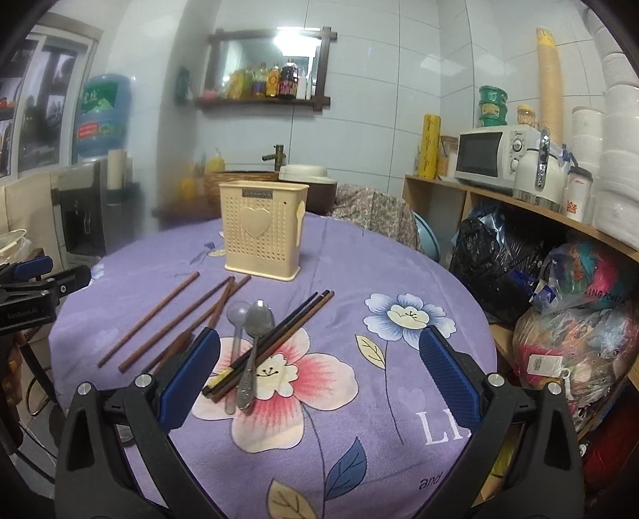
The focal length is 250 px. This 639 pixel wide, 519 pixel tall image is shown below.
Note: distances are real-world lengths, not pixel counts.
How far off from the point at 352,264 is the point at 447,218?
969 millimetres

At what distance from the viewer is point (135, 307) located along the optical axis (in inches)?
10.89

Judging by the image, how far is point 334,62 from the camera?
42.68 inches

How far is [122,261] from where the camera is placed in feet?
1.303

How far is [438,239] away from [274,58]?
1.434 meters

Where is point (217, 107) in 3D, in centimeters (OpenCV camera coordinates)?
(-59.7, -88.2, 114.8)

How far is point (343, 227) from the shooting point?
705mm

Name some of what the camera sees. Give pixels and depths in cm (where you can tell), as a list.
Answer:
- small clear spoon (237,313)
- metal spoon (257,319): 27.8 cm
- microwave (491,155): 71.0 cm
- cream perforated utensil holder (261,229): 38.1 cm
- table (379,266): 49.2 cm

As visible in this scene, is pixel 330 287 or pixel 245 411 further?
pixel 330 287

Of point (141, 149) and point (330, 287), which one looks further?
point (141, 149)

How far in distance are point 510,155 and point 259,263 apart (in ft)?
2.846

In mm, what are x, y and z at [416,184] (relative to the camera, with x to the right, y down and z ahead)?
(585, -449, 1358)

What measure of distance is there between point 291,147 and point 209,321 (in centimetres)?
122.0

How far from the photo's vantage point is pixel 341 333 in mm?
293

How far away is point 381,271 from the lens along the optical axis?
1.545ft

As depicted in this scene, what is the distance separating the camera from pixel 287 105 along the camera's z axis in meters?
1.181

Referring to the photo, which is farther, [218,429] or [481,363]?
[481,363]

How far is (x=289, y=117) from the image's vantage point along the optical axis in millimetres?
1207
